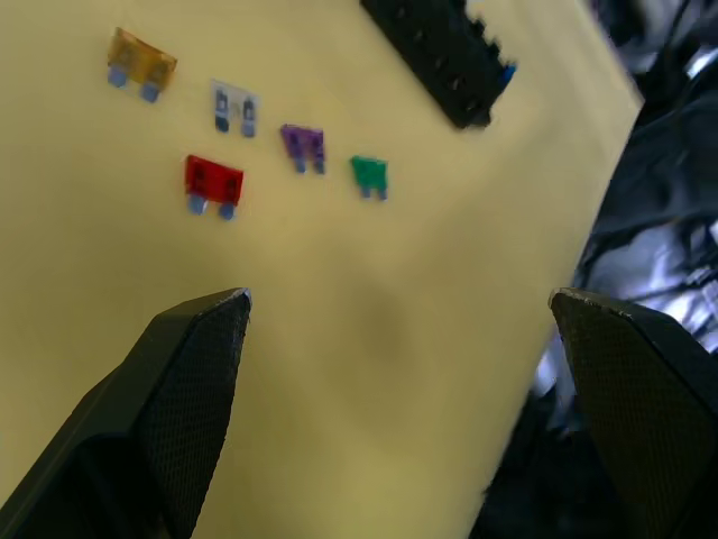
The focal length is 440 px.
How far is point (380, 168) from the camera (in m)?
0.200
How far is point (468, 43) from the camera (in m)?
0.240
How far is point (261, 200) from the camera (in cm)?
16.3
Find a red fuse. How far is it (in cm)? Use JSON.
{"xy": [214, 181], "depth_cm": 14.7}
